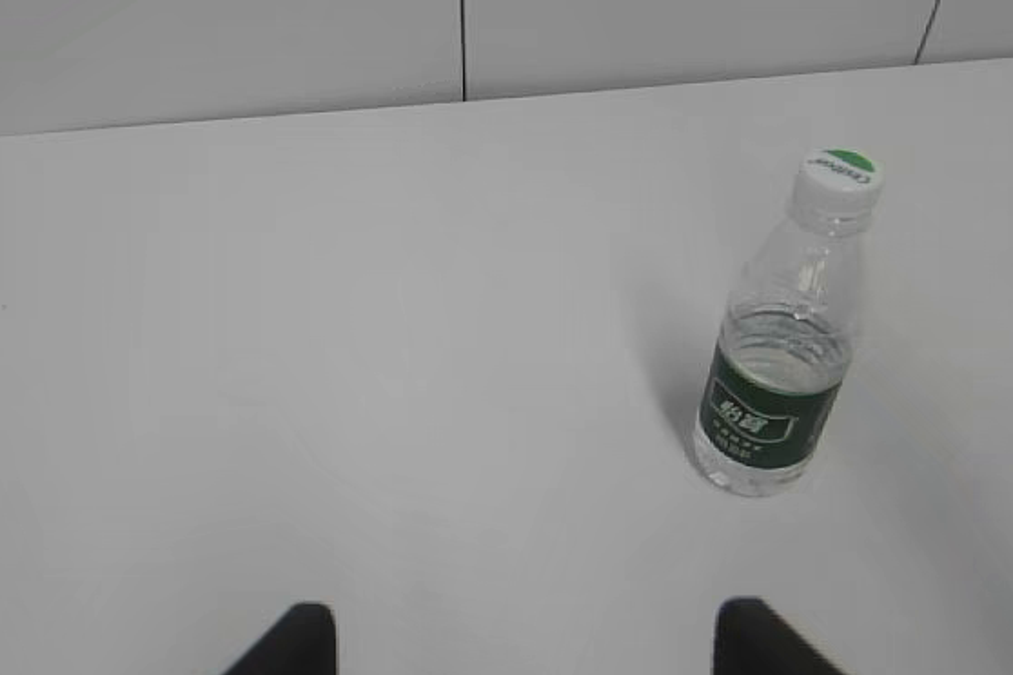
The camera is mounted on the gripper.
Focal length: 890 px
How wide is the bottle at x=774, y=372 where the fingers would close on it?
About 5.4 cm, judging by the image.
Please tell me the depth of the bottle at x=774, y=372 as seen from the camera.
The depth is 38.3 cm.
